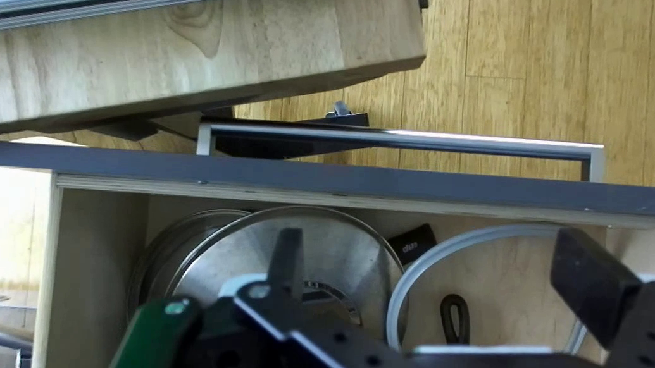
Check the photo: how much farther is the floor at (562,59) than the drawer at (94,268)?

51.9 cm

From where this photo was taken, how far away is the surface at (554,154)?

38.0 cm

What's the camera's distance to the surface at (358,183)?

33.5 cm

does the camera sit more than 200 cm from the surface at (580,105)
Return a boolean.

false

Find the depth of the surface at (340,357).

8.5 cm

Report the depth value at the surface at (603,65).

102.7 cm

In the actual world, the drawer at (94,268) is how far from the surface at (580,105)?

100.2 cm

